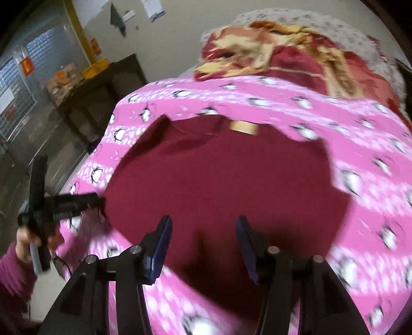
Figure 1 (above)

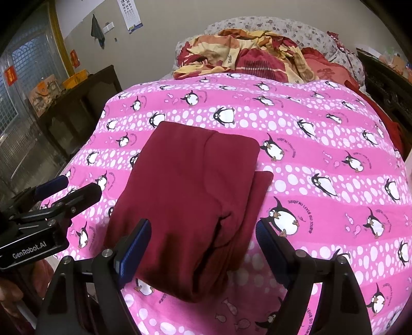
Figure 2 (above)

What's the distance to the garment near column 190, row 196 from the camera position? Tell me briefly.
0.188m or so.

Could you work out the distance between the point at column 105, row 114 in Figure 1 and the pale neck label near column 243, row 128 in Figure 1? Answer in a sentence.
My estimate is 2.412m.

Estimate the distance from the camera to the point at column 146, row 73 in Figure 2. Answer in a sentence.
Its depth is about 1.325m.

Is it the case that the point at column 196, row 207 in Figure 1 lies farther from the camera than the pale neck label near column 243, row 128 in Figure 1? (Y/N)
N.

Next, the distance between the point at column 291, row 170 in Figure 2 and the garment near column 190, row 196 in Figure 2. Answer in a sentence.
My estimate is 0.174m.

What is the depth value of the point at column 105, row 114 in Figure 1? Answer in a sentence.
It's roughly 1.904m from the lens.

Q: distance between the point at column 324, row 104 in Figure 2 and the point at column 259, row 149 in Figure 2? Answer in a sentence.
The distance is about 0.326m.

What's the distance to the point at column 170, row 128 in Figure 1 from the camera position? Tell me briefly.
About 0.324m from the camera.

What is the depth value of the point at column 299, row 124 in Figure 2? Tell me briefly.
About 0.285m from the camera.

